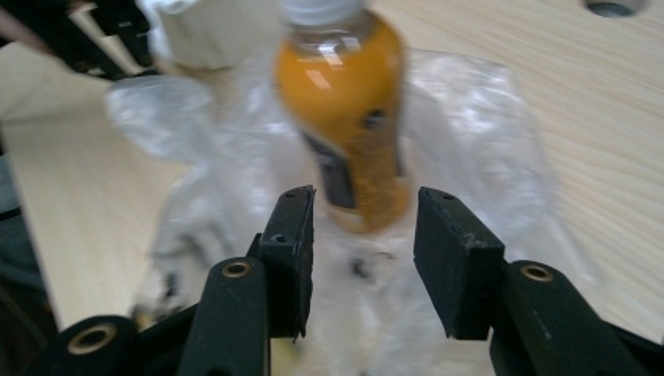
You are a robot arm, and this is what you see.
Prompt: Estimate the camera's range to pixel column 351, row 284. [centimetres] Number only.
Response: 20.1

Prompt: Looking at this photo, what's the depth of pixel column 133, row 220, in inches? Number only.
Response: 11.0

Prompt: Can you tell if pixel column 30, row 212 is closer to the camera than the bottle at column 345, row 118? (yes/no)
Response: no

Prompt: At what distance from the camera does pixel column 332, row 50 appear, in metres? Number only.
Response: 0.123

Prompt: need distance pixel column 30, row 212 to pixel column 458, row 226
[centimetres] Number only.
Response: 38.3

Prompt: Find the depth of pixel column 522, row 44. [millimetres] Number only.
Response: 295

